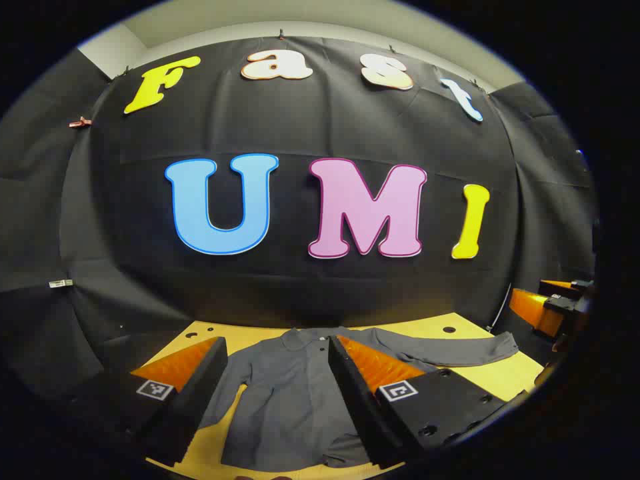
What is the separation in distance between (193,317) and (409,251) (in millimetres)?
805

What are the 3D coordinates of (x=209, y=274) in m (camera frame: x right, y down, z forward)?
(-0.336, 0.120, 0.582)

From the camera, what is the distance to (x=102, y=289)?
1.433ft

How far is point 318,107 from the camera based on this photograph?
19.72 inches

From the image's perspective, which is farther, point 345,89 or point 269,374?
point 345,89

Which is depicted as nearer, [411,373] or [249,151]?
[411,373]

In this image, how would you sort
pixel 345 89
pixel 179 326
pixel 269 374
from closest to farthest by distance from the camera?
pixel 269 374
pixel 345 89
pixel 179 326

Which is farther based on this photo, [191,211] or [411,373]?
[191,211]

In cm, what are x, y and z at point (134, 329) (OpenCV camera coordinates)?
(-66.7, 38.3, 49.9)

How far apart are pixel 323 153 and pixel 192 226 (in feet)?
1.437

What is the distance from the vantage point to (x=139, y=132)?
17.20 inches

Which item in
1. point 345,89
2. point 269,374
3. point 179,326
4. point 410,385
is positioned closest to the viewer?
point 410,385

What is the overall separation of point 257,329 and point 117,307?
0.549 meters

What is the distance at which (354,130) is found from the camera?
523mm

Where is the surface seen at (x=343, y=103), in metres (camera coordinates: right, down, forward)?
(0.090, -0.448, 0.501)

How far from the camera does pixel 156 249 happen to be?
21.13 inches

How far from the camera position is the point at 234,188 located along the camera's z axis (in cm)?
53.0

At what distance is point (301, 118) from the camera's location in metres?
0.505

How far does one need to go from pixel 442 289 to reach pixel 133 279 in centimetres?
115.1

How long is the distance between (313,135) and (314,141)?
1.8 centimetres

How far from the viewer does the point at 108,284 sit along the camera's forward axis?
463mm

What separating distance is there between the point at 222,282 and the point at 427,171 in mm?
741

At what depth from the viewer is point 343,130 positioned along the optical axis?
0.521 meters
